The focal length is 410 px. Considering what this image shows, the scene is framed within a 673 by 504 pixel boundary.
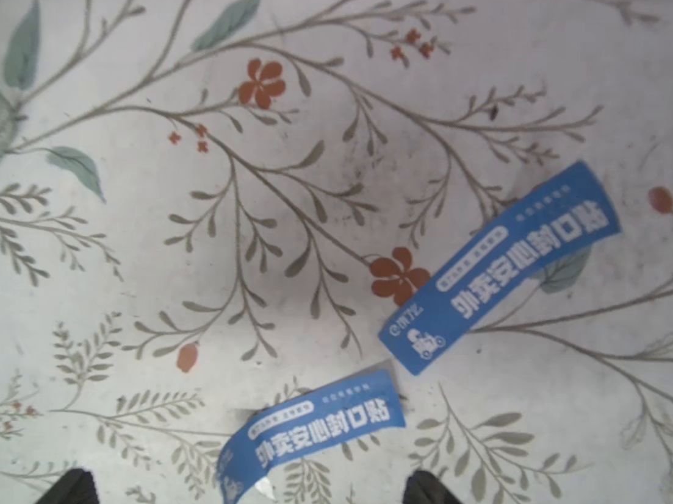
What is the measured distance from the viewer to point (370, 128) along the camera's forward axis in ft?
0.462

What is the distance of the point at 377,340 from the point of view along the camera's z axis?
0.147m

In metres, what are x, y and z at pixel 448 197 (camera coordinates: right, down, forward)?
(0.034, -0.016, 0.144)

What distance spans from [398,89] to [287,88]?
1.41 inches

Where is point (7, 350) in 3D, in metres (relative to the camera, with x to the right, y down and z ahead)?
(-0.133, 0.037, 0.142)

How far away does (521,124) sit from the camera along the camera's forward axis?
143 mm

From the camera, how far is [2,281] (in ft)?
0.457

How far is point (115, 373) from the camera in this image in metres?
0.144

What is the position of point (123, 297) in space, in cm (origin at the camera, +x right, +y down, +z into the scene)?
(-8.1, 1.6, 14.2)

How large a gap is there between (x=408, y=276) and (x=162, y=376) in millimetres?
96

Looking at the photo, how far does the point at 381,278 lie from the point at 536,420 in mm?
66

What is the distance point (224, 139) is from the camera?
13.9 cm

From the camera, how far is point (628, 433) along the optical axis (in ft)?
0.499

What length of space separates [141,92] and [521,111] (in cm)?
12.5

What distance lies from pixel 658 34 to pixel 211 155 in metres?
0.137

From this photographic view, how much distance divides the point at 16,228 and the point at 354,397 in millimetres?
142

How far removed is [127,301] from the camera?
14.2 cm

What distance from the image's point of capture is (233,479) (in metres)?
0.146
